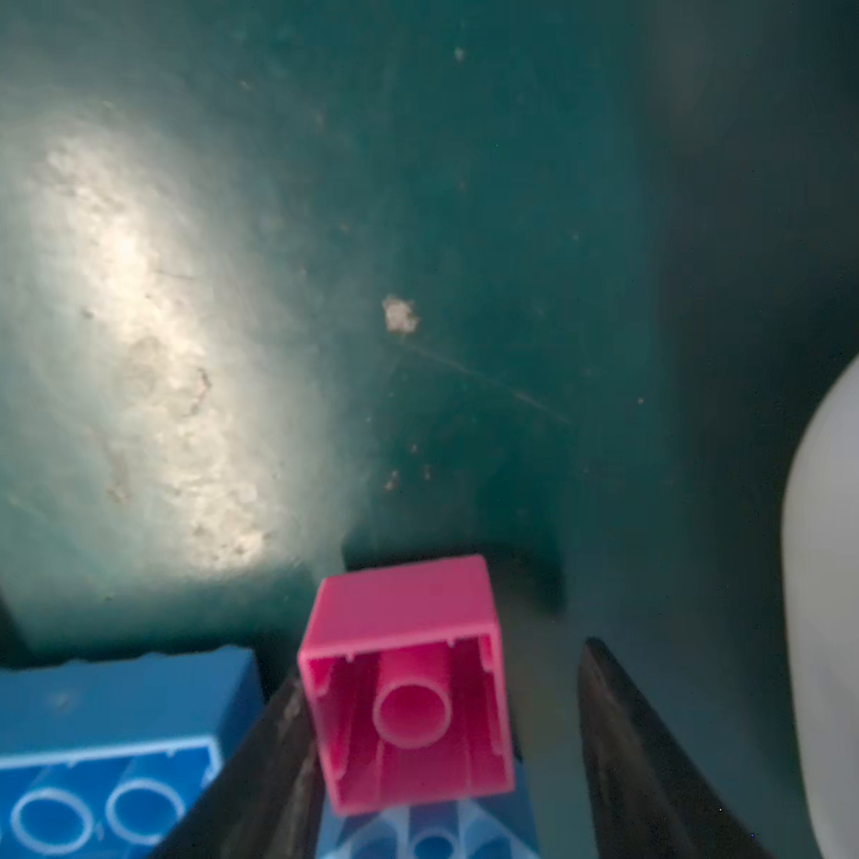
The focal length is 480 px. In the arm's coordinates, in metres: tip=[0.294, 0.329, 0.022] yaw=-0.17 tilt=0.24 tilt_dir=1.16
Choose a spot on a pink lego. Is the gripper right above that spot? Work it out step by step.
Pink lego: pixel (408, 691)
Where the gripper would land: (440, 670)
Offset right in the image ≈ -0.006 m
Offset up in the image ≈ 0.002 m
Image right, in the arm's axes = (cos(yaw), sin(yaw)) = (cos(-0.17), sin(-0.17)) = (0.986, -0.169)
Image up, in the arm's axes = (-sin(yaw), cos(yaw)) = (0.169, 0.986)
Move = offset right × image right + offset up × image up = -0.006 × (0.986, -0.169) + 0.002 × (0.169, 0.986) = (-0.006, 0.003) m
New position = tip + move = (0.294, 0.329) + (-0.006, 0.003) = (0.288, 0.332) m
Distance to move = √((-0.006)² + 0.003²) = 0.007 m
Lined up (within 0.02 m)? 0.007 < 0.02, so yes
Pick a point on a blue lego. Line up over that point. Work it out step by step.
Blue lego: pixel (38, 750)
Where the gripper would land: (440, 670)
Offset right in the image ≈ -0.069 m
Offset up in the image ≈ -0.003 m
Image right, in the arm's axes = (cos(yaw), sin(yaw)) = (cos(-0.17), sin(-0.17)) = (0.986, -0.169)
Image up, in the arm's axes = (-sin(yaw), cos(yaw)) = (0.169, 0.986)
Move = offset right × image right + offset up × image up = -0.069 × (0.986, -0.169) + (-0.003) × (0.169, 0.986) = (-0.069, 0.009) m
New position = tip + move = (0.294, 0.329) + (-0.069, 0.009) = (0.225, 0.338) m
Distance to move = √((-0.069)² + 0.009²) = 0.070 m
Lined up before moving (within 0.02 m)? 0.070 ≥ 0.02, so no
